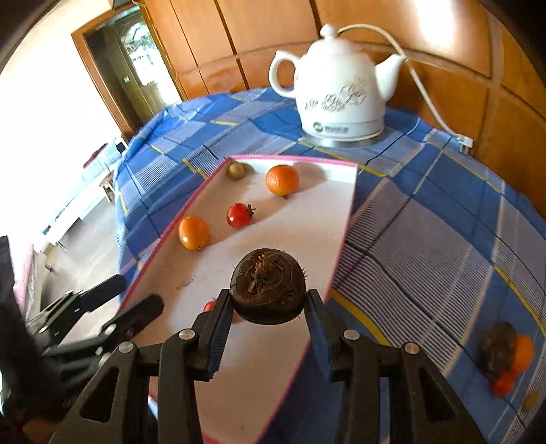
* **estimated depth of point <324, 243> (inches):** 7.9
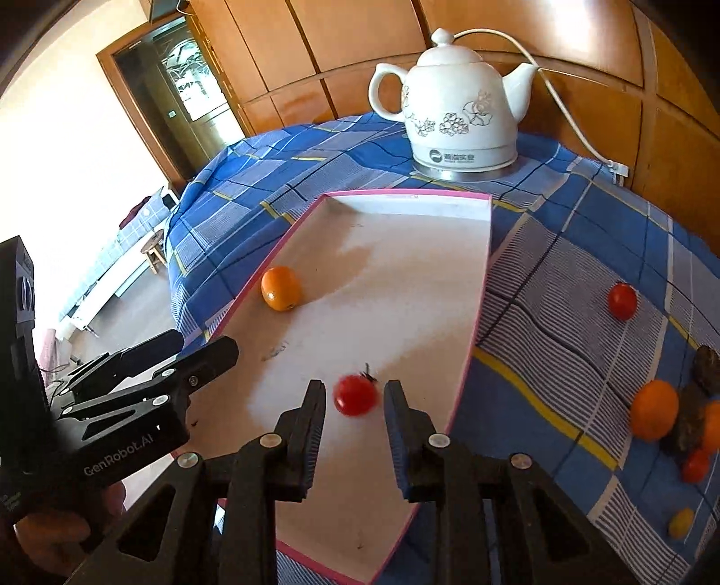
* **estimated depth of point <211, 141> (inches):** 121.5
